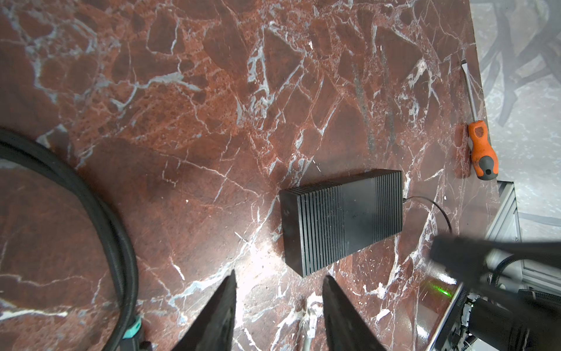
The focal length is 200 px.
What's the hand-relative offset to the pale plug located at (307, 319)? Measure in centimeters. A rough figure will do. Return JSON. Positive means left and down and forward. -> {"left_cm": -3, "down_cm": 13, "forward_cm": 6}
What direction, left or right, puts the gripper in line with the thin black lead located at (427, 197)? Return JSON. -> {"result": "right"}
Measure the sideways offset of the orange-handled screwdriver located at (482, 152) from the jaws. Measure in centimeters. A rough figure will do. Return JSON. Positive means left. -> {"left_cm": -35}
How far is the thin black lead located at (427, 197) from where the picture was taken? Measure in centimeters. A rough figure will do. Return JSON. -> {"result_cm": 30}
